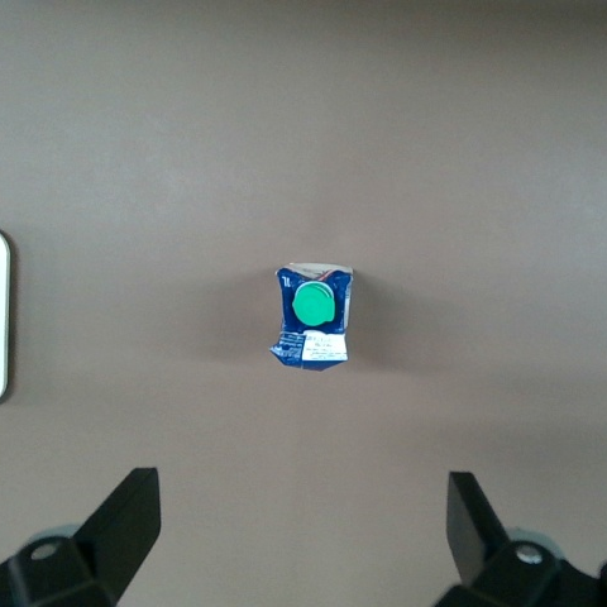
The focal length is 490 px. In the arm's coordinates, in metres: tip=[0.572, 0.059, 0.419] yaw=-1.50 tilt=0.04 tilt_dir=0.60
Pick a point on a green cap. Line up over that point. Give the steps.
Green cap: at (314, 302)
Going straight down, the gripper lands at: (331, 359)
Offset right in the picture ≈ -0.012 m
Offset up in the picture ≈ 0.045 m
Picture right, in the arm's axes = (cos(yaw), sin(yaw)) = (cos(-1.50), sin(-1.50)) = (0.071, -0.997)
Picture up, in the arm's axes = (-sin(yaw), cos(yaw)) = (0.997, 0.071)
Move = offset right · picture right + offset up · picture up = -0.012 · (0.071, -0.997) + 0.045 · (0.997, 0.071) = (0.044, 0.015) m
New position = tip + move = (0.572, 0.059) + (0.044, 0.015) = (0.616, 0.074) m
Length of the move = √(0.044² + 0.015²) = 0.046 m
Lined up before the move (within 0.02 m)? 0.046 ≥ 0.02, so no
